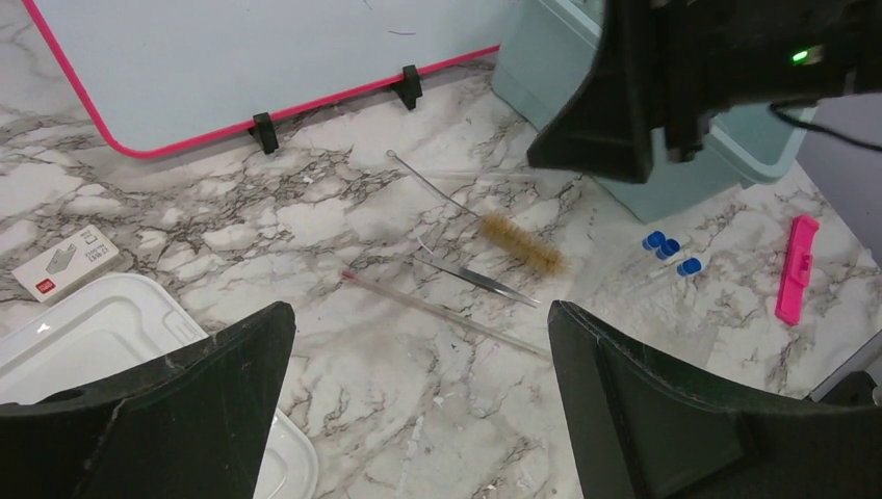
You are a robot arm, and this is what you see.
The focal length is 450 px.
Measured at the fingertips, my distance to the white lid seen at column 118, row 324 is 10.7 inches.
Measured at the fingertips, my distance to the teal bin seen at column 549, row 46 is 13.8 inches.
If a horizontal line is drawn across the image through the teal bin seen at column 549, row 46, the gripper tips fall below it.
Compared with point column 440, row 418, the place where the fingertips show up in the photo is higher.
